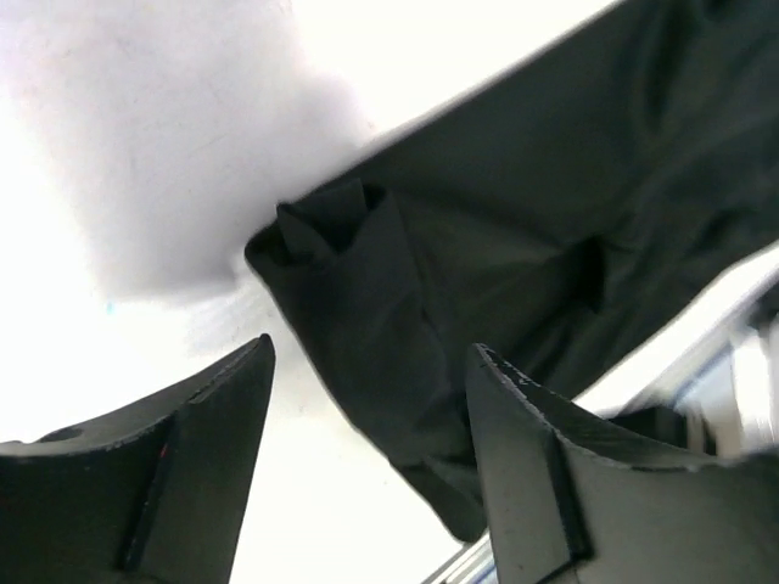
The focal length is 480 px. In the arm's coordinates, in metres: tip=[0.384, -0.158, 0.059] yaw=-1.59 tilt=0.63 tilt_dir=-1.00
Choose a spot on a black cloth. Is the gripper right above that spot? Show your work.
Black cloth: at (542, 225)
Where the gripper would land: (337, 316)
Offset right in the picture ≈ 0.115 m
Offset up in the picture ≈ 0.004 m
Picture right, in the arm's axes = (cos(yaw), sin(yaw)) = (cos(-1.59), sin(-1.59)) = (-0.019, -1.000)
Picture up, in the arm's axes = (-sin(yaw), cos(yaw)) = (1.000, -0.019)
Move = offset right * picture right + offset up * picture up = 0.115 * (-0.019, -1.000) + 0.004 * (1.000, -0.019) = (0.002, -0.115) m
Target = tip + move = (0.384, -0.158) + (0.002, -0.115) = (0.386, -0.273) m
Distance to move = sqrt(0.002^2 + (-0.115)^2) = 0.115 m
Lined up (within 0.02 m)? 0.115 >= 0.02, so no
